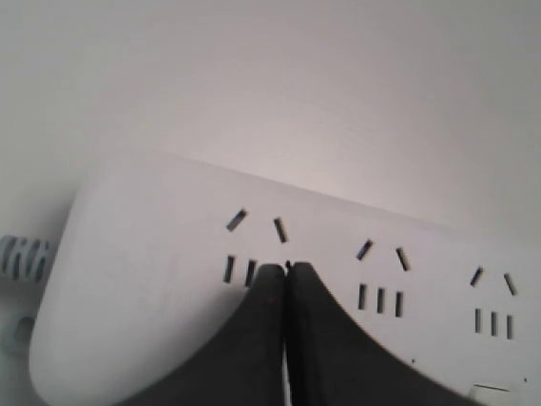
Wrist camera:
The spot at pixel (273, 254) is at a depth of 13.4 centimeters.
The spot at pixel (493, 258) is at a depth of 15.9 centimeters.
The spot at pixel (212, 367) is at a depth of 7.1 centimeters.
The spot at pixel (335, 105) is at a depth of 20.1 centimeters.
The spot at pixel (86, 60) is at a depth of 17.0 centimeters.
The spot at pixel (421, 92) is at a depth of 22.1 centimeters.
